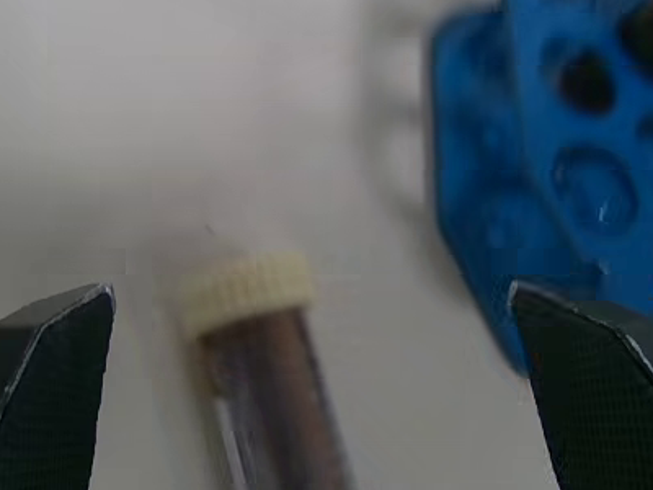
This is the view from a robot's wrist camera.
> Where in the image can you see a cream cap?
(242, 293)
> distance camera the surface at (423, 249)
~21.3 cm
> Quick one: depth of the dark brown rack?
Not in view
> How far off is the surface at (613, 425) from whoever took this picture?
~7.8 cm
